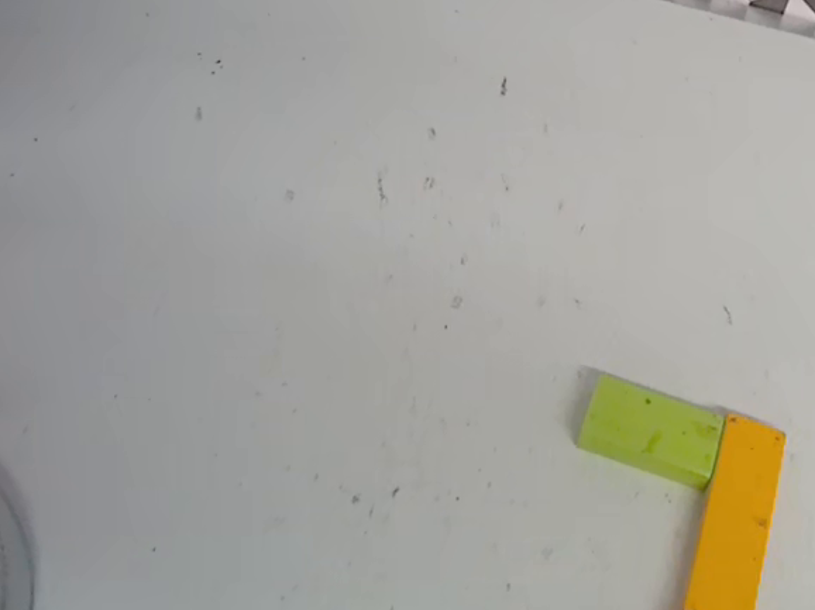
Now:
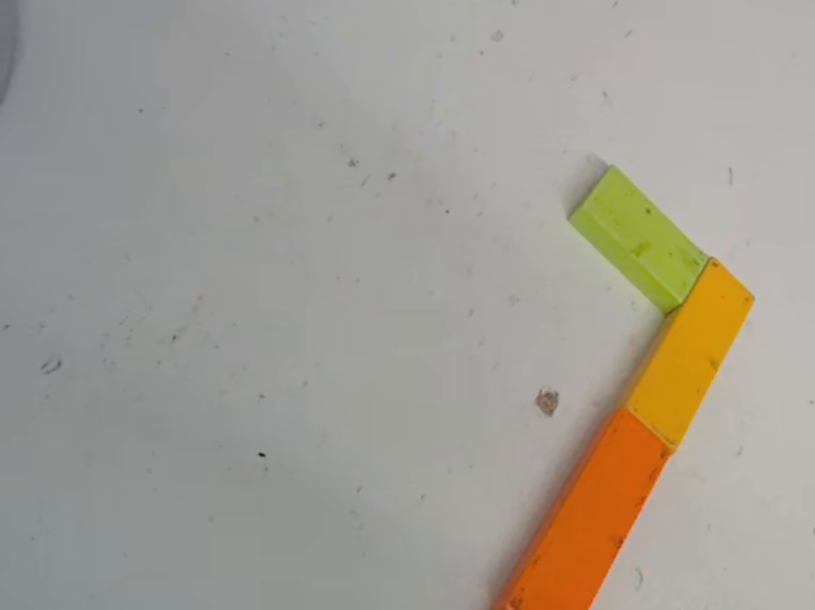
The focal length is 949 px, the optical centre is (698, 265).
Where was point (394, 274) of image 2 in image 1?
[424, 583]
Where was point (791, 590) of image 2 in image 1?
out of view
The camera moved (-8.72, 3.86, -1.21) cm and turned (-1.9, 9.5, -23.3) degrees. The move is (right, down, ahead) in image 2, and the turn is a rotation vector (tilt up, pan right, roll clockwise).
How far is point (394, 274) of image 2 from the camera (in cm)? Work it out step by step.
Match in image 1: (424, 583)
Lens distortion: small, but non-square pixels can throw off triangulation
Depth by eye: about 36.8 cm
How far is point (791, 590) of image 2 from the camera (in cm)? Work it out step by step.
Match in image 1: out of view, so can't triangulate
Depth by eye: about 42.8 cm
